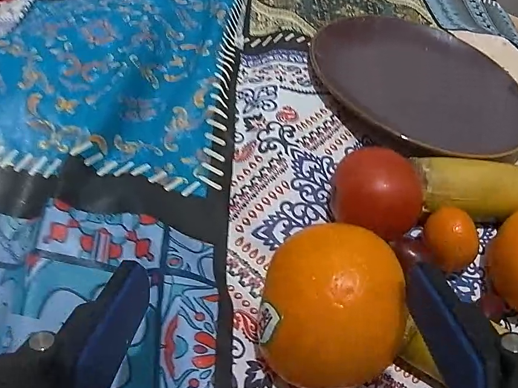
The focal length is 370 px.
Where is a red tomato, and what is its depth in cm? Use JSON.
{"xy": [376, 190], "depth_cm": 17.1}
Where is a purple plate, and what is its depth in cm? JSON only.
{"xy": [422, 84], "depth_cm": 28.5}
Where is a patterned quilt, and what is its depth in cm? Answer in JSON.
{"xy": [83, 77], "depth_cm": 22.5}
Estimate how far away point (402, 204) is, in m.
0.172
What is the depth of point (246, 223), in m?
0.191
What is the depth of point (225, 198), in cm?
20.4
